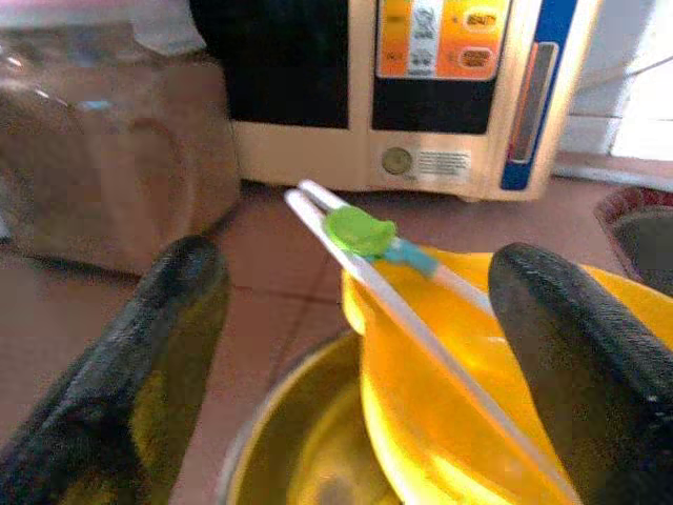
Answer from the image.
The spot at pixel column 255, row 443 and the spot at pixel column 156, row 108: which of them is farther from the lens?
the spot at pixel column 156, row 108
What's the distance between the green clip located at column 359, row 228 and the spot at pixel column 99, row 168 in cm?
approximately 13.1 cm
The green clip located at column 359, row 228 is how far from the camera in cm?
approximately 16.2 cm
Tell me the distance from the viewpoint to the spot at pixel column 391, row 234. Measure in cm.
approximately 16.1 cm
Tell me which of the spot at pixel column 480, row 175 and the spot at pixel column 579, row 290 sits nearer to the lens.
the spot at pixel column 579, row 290
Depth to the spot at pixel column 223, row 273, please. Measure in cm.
approximately 9.0 cm
